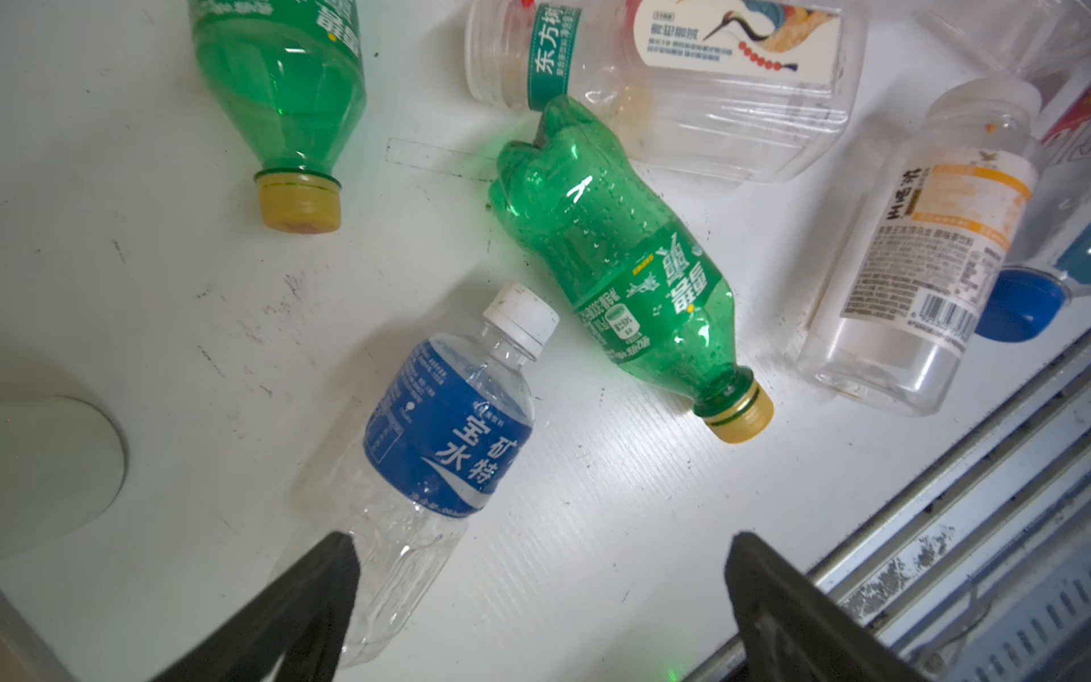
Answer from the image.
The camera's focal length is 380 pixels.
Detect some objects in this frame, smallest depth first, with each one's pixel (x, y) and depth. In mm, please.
clear plastic bottle: [453, 420]; 145 mm
green plastic bottle: [288, 74]; 147 mm
clear plastic container: [738, 90]; 149 mm
green plastic bottle: [632, 272]; 150 mm
clear plastic bottle: [898, 311]; 168 mm

